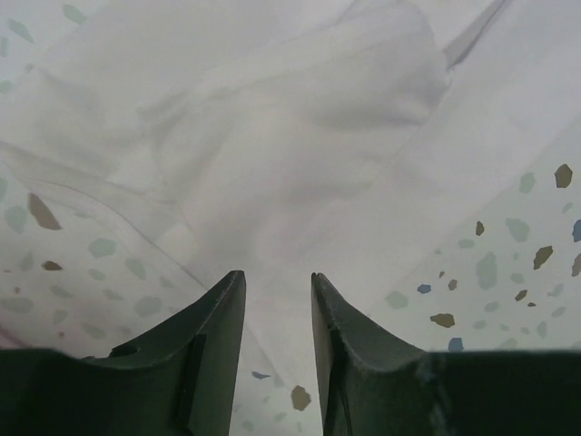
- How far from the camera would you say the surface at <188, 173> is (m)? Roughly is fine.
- The depth is 0.22 m.
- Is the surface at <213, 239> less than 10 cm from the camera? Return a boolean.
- False
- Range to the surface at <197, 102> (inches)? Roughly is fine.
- Estimated at 8 in.
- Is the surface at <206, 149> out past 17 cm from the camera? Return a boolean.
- True
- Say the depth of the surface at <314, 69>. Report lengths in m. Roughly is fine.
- It's about 0.21 m away.
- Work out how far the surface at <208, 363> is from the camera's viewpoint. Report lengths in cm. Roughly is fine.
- Depth: 8 cm.
